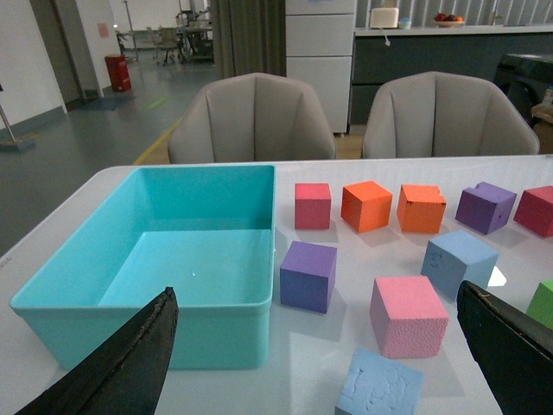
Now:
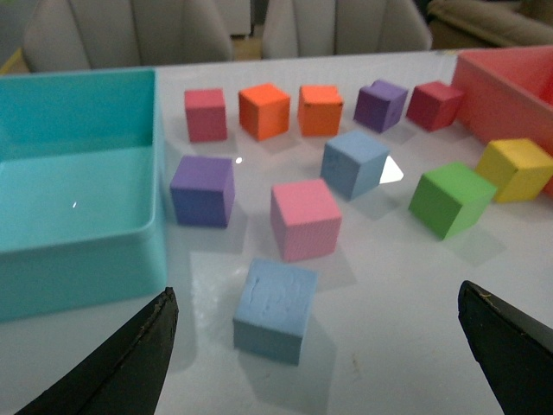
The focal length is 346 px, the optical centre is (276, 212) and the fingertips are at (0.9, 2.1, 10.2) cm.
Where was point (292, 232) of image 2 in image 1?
[395, 326]
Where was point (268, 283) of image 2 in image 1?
[372, 376]
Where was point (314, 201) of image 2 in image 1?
[419, 297]
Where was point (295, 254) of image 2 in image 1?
[395, 350]
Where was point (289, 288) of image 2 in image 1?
[394, 385]
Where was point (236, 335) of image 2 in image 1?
out of view
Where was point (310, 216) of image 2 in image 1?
[415, 313]
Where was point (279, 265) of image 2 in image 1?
[383, 359]
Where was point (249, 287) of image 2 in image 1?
[352, 376]
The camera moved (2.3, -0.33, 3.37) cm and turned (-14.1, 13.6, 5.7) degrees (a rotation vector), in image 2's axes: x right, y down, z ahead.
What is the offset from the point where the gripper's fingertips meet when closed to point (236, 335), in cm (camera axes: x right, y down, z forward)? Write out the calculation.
Match in image 1: out of view, so can't triangulate
Depth by eye: about 28.2 cm
Right of the camera = (x - centre x) * depth / focal length = (236 - 276) * 28.2 / 346 = -3.3 cm
Down from the camera = (y - centre y) * depth / focal length = (335 - 212) * 28.2 / 346 = 10.0 cm
Offset = (right, down, depth) - fingertips = (-3.3, 10.0, 28.2) - (0.9, 2.1, 10.2) = (-4.2, 7.9, 18.0) cm
If I closed now, would that point be between the fingertips? no
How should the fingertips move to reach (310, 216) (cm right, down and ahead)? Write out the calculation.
Match in image 1: (415, 313)
Lens distortion: small, but the point shifts too little to triangulate reliably
Depth by eye: about 34.0 cm
Right of the camera = (x - centre x) * depth / focal length = (310 - 276) * 34.0 / 346 = 3.3 cm
Down from the camera = (y - centre y) * depth / focal length = (216 - 212) * 34.0 / 346 = 0.4 cm
Offset = (right, down, depth) - fingertips = (3.3, 0.4, 34.0) - (0.9, 2.1, 10.2) = (2.4, -1.7, 23.8) cm
If I closed now, would that point be between the fingertips? no
